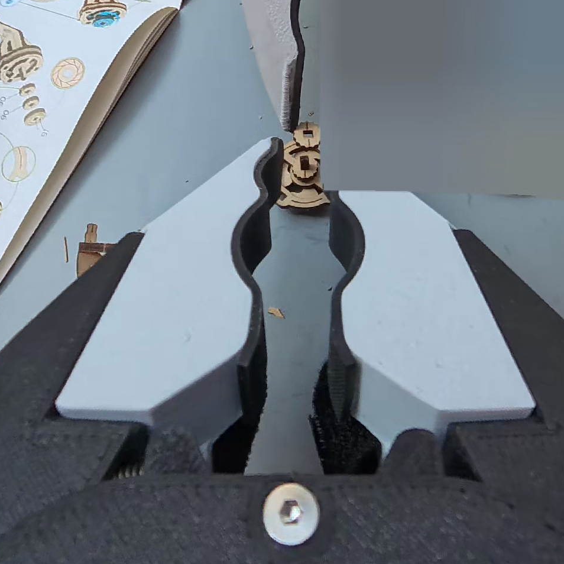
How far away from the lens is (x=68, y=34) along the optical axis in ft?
0.635

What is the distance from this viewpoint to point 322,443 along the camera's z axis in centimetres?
16.2

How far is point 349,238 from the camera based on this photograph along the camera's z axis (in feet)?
0.330

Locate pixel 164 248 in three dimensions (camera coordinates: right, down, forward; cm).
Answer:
(-2.2, -0.8, 9.3)

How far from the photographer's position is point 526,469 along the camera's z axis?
6.2cm

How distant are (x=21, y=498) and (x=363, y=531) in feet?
0.129

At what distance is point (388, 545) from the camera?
5.4 centimetres

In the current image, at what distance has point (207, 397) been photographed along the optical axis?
73 millimetres

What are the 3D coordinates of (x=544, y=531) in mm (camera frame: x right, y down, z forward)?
(27, 24, 54)

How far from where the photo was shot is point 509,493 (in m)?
0.060

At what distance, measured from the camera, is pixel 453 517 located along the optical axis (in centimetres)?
5.5

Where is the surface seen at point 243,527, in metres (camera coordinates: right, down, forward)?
(-0.004, 0.024, 0.056)

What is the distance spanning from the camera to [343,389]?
0.267 ft
